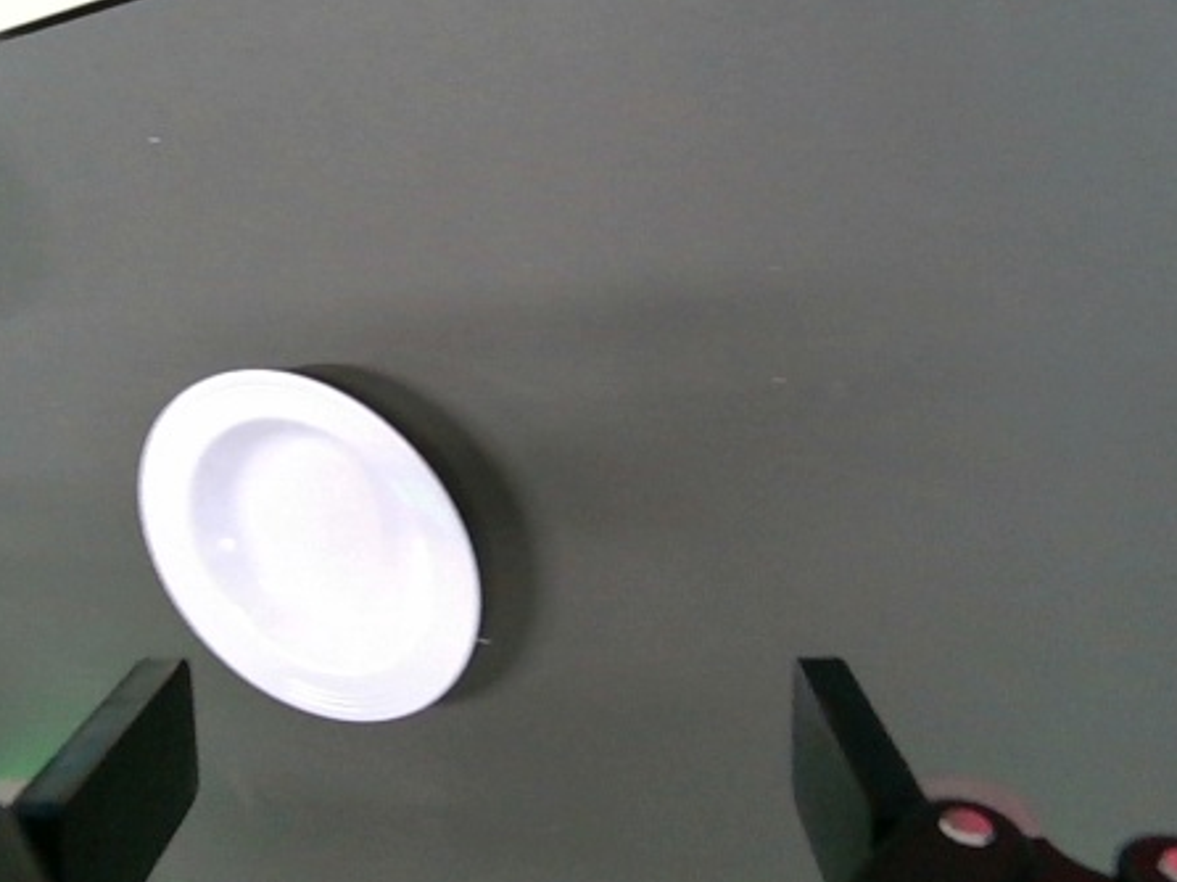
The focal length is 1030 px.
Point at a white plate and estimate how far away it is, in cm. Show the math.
Position in the image: (307, 542)
Opposite edges: (170, 405), (450, 685)
Apparent size = √((450 − 170)² + (685 − 405)²) = 396 px
Real size ≈ 21.9 cm
Distance = focal length × real size / apparent size = 1030 × 21.9 / 396 = 57.0 cm
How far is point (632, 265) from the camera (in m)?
0.477
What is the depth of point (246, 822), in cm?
72.2
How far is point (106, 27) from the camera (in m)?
0.544
